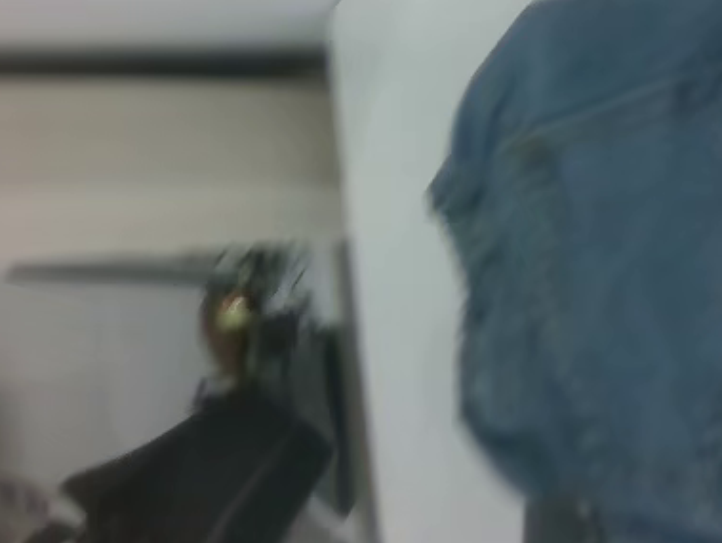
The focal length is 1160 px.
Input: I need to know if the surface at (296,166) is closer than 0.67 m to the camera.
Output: no
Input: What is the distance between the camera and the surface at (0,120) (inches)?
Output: 39.9 in
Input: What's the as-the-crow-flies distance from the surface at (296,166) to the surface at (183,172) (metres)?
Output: 0.102 m
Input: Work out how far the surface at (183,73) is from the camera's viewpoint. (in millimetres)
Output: 1056 mm
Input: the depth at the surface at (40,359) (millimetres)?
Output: 3244 mm
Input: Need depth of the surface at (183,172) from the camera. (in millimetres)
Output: 1057 mm
